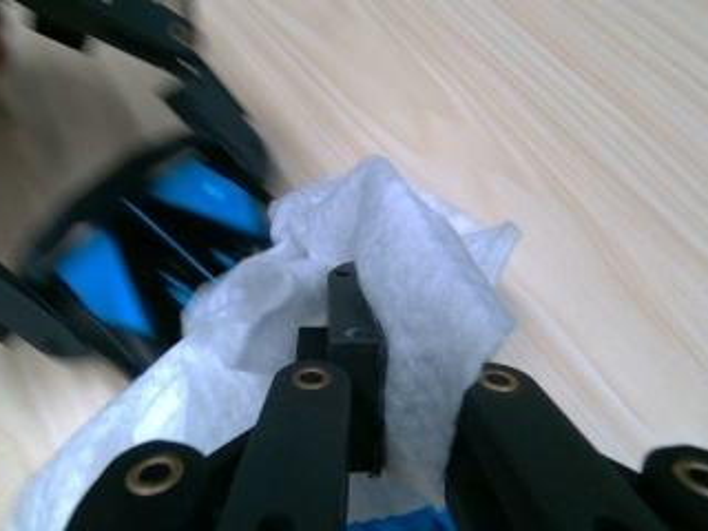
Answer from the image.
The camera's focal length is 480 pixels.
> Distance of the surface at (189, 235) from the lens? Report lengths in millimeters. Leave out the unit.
132
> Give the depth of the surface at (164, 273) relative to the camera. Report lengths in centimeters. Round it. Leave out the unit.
13
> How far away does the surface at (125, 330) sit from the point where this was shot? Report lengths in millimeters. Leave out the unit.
118
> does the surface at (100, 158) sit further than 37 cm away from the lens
nope
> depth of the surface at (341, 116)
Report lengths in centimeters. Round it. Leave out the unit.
19
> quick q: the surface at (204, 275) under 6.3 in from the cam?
yep
